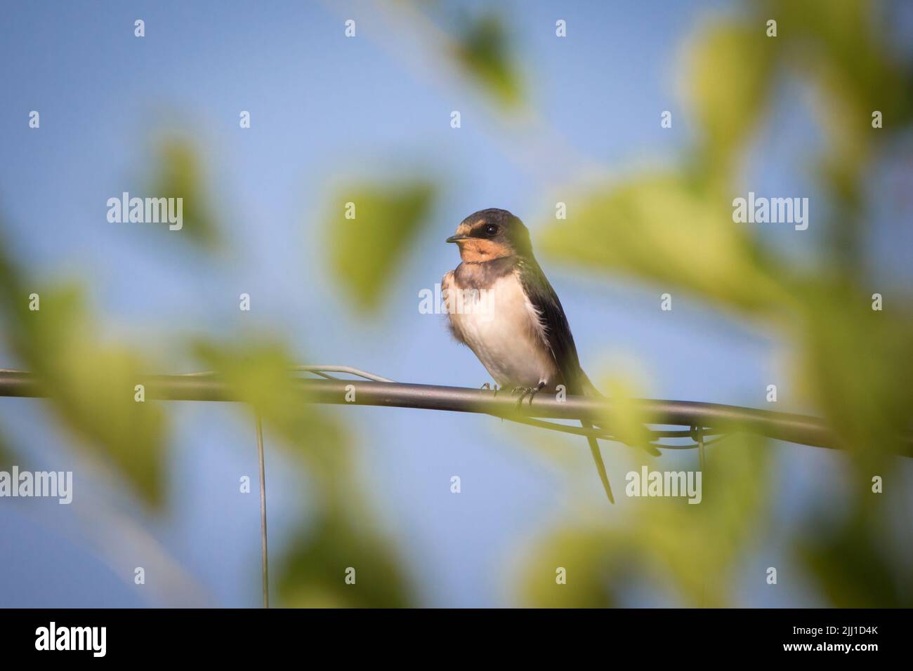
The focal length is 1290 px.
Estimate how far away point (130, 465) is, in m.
0.252
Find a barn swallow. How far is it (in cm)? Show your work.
Position in the image: (515, 315)
Opposite edges: (468, 216), (611, 501)
Span in the image = sqrt((611 - 468)**2 + (501 - 216)**2) = 319 px
Real span ~ 14.3 cm
Distance from the camera = focal length * real span / span in the image = 1290 * 14.3 / 319 = 57.8 cm
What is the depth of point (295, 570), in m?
0.251
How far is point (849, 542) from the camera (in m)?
0.245
